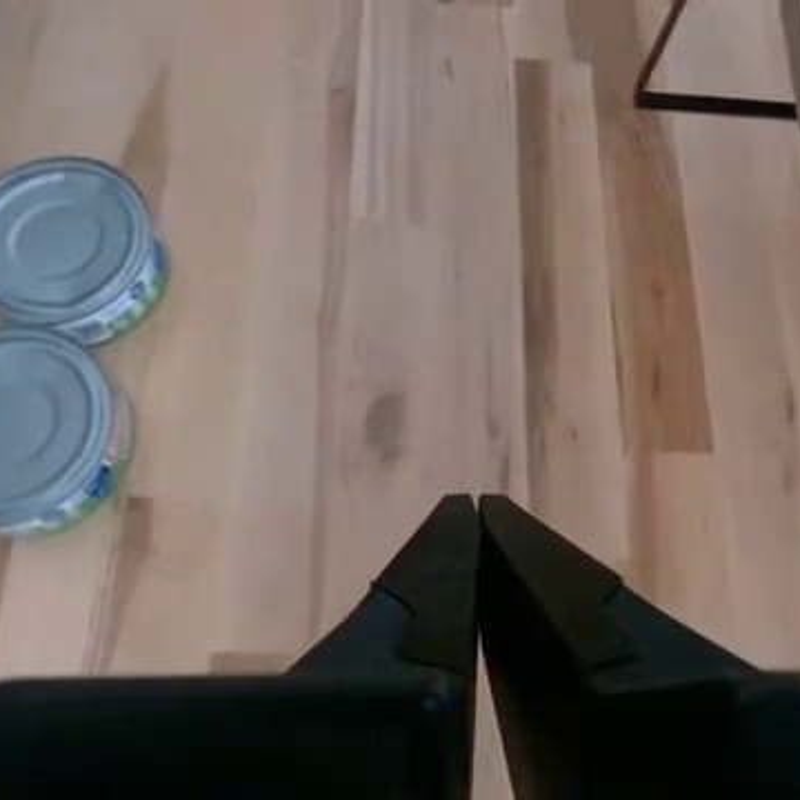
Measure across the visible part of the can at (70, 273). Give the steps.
True span ~ 9.0 cm
Opposite edges: (17, 167), (103, 340)
Span in pixels = sqrt((103 - 17)**2 + (340 - 167)**2) = 193 px
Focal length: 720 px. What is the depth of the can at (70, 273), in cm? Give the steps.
Depth = focal length * true span / span in pixels = 720 * 9.0 / 193 = 33.6 cm
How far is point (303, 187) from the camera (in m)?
0.38
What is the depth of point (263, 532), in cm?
31.4
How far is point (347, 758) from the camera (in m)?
0.04
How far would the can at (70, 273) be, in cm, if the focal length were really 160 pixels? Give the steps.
Depth = focal length * true span / span in pixels = 160 * 9.0 / 193 = 7.5 cm
